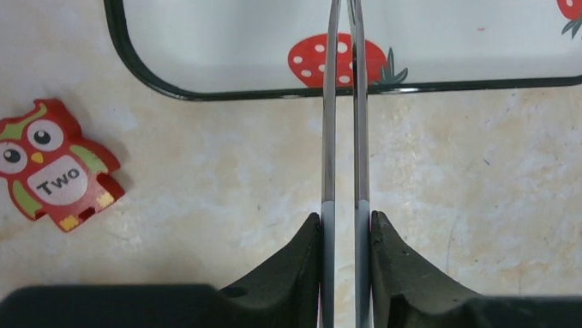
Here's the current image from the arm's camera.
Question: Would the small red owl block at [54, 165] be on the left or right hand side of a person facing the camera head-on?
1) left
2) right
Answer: 2

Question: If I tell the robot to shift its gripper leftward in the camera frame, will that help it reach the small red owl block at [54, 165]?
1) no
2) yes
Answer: 2

